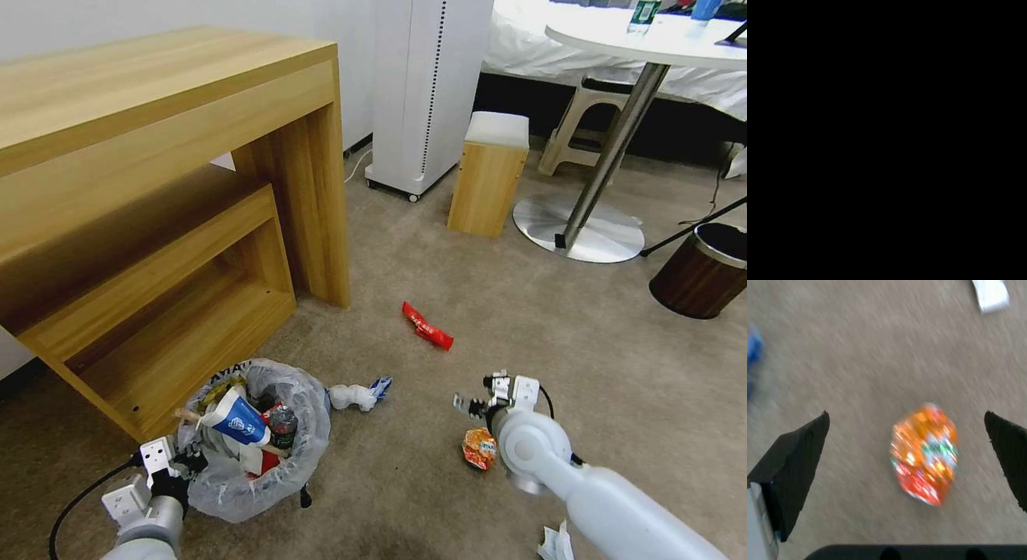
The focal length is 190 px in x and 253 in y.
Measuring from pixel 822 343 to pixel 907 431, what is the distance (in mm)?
177

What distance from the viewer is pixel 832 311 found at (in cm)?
31.9

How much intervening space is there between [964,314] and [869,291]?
15.7 cm

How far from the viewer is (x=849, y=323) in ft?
1.031

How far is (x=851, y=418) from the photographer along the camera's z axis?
11.57 inches

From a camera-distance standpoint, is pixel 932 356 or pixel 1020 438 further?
pixel 932 356

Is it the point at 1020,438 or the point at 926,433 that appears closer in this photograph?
the point at 1020,438

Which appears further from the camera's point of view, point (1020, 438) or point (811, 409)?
point (811, 409)

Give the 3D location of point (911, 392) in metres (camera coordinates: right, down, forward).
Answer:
(0.037, -0.032, 0.293)

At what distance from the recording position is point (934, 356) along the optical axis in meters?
0.296

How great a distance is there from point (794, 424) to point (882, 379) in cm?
14.6

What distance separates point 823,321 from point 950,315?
20.8 cm

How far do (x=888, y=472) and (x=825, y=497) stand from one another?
0.317ft

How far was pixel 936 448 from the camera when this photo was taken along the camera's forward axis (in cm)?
24.9

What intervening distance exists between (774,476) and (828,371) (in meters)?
0.250

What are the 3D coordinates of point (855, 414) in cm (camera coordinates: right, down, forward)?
(-4.8, -0.6, 29.4)

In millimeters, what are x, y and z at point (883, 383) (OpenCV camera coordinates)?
(-5, -42, 297)

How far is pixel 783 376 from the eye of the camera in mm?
312

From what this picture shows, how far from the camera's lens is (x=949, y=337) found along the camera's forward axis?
11.72 inches

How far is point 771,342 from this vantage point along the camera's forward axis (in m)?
0.323

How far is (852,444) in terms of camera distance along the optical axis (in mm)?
289
